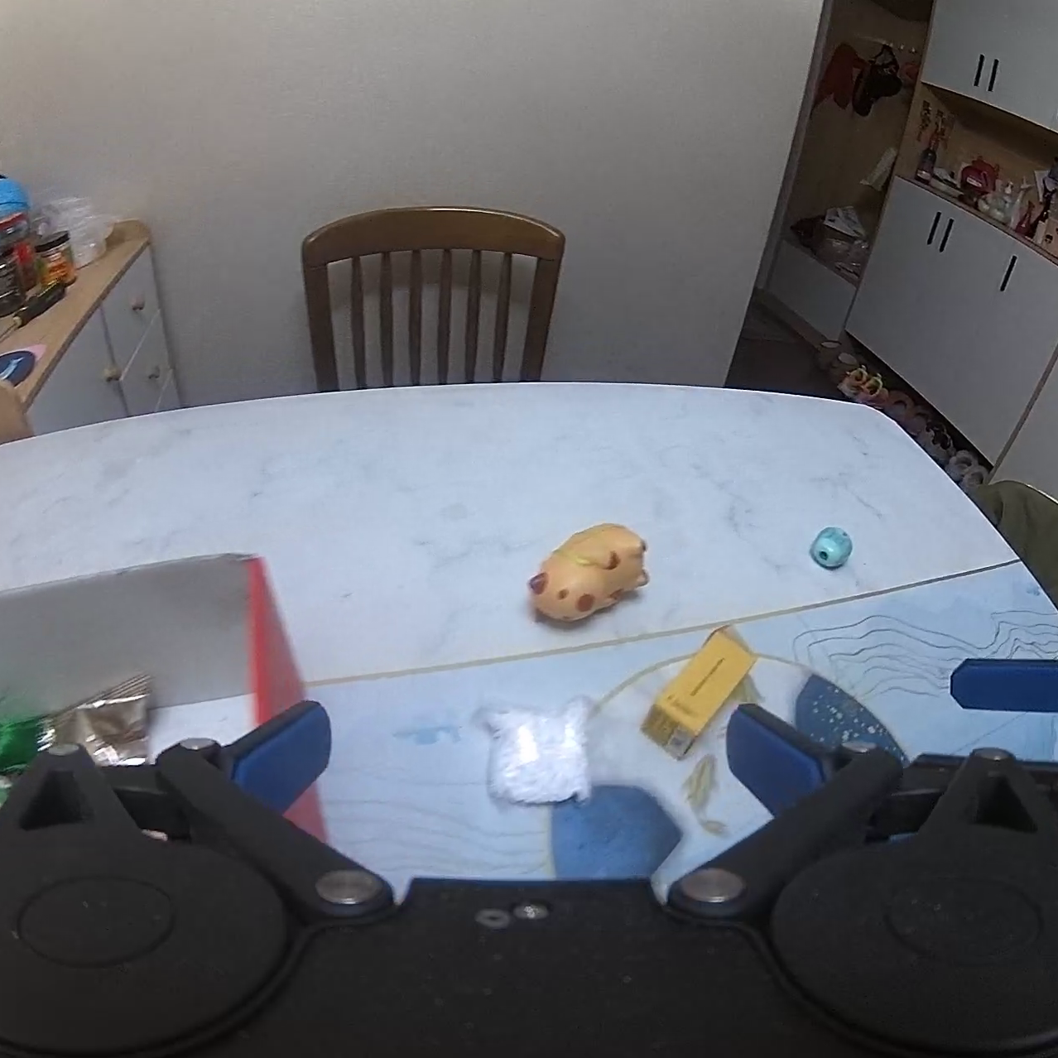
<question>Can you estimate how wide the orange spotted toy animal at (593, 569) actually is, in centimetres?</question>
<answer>4.7 cm</answer>
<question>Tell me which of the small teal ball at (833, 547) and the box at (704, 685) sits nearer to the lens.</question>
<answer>the box</answer>
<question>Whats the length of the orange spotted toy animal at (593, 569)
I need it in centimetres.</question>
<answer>7.7 cm</answer>
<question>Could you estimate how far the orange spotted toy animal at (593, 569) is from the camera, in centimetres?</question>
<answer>36.2 cm</answer>
